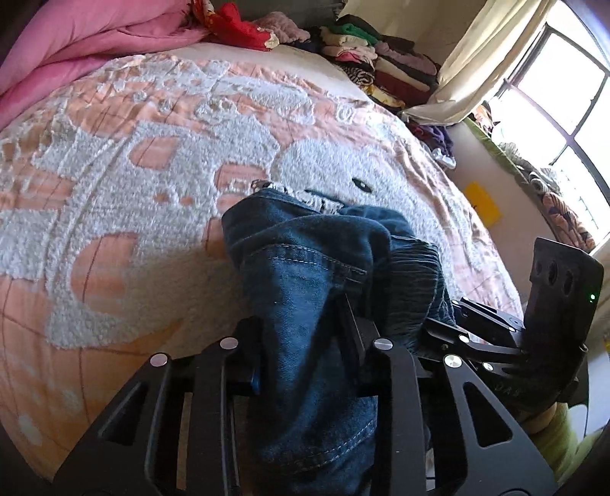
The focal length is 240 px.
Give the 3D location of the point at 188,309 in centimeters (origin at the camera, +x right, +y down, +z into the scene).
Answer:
(-6.7, 3.8, 12.1)

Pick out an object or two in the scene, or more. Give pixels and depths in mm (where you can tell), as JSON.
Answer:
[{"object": "red garment", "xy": [236, 23]}, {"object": "window", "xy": [552, 95]}, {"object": "pink-and-white fluffy bedspread", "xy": [152, 171], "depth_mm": 163}]

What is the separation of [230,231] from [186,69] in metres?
0.400

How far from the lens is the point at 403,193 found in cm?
32.7

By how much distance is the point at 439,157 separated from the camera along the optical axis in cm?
121.5

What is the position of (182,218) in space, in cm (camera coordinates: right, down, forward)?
(-8.8, -1.8, 15.3)

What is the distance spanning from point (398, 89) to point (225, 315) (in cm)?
185.3

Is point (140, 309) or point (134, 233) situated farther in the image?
point (134, 233)

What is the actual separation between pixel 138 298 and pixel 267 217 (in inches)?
3.59

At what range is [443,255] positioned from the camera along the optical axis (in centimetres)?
26.5

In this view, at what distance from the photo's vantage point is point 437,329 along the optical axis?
11.9cm

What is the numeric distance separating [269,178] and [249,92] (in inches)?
9.38

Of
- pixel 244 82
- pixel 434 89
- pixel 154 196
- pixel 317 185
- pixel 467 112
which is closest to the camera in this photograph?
pixel 154 196

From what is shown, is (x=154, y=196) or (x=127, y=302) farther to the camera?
(x=154, y=196)

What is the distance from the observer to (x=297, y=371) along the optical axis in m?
0.080

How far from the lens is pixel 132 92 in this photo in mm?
207

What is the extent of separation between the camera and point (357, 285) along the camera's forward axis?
0.118 metres

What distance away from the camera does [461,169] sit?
1.370 m
